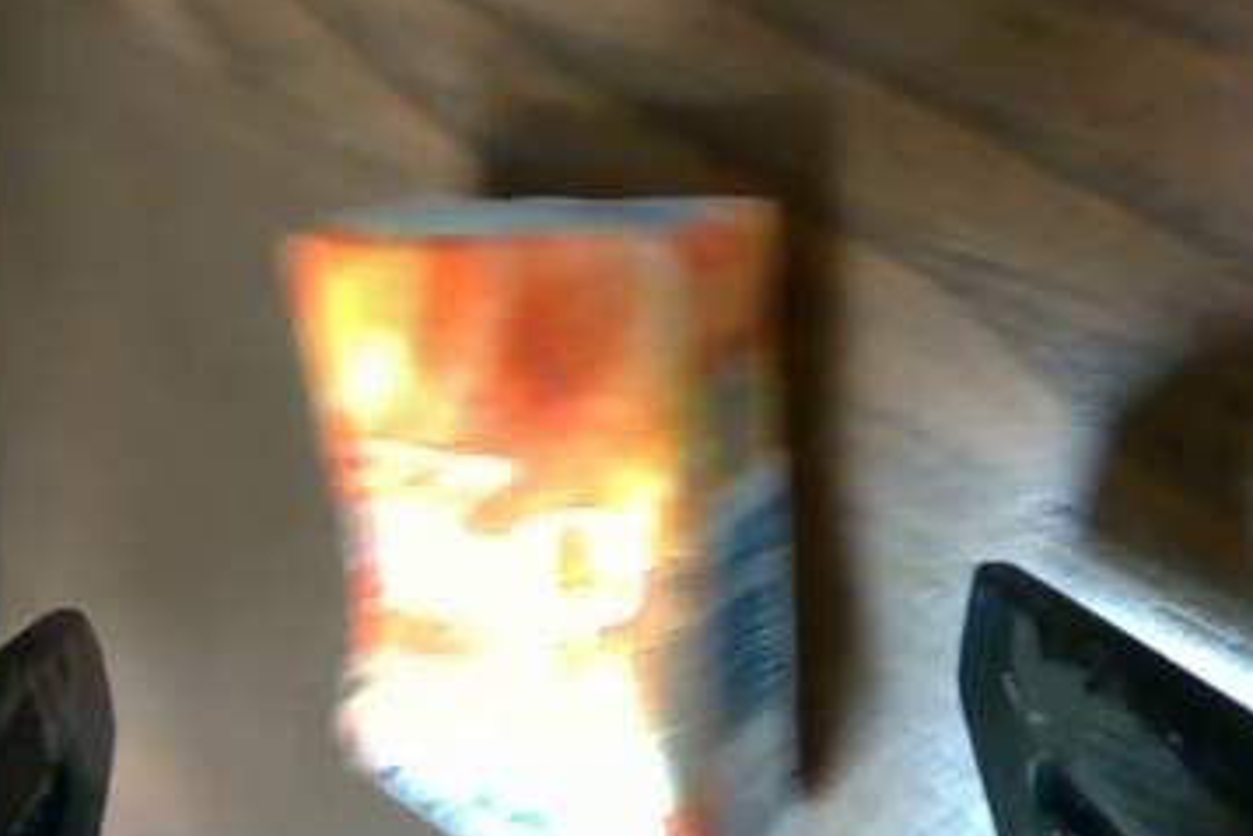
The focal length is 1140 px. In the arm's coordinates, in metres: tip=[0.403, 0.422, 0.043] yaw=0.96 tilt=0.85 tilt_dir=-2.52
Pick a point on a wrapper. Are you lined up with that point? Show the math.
Wrapper: pixel (537, 334)
Where the gripper would land if lowered vertically: (664, 606)
Gap right in the image ≈ -0.013 m
Gap up in the image ≈ 0.025 m
Image right, in the arm's axes = (cos(yaw), sin(yaw)) = (cos(0.96), sin(0.96)) = (0.574, 0.819)
Image up, in the arm's axes = (-sin(yaw), cos(yaw)) = (-0.819, 0.574)
Move = gap right * image right + gap up * image up = -0.013 * (0.574, 0.819) + 0.025 * (-0.819, 0.574) = (-0.028, 0.004) m
New position = tip + move = (0.403, 0.422) + (-0.028, 0.004) = (0.375, 0.426) m
Length of the move = sqrt((-0.028)^2 + 0.004^2) = 0.028 m
Lined up (within 0.02 m)? 0.028 >= 0.02, so no
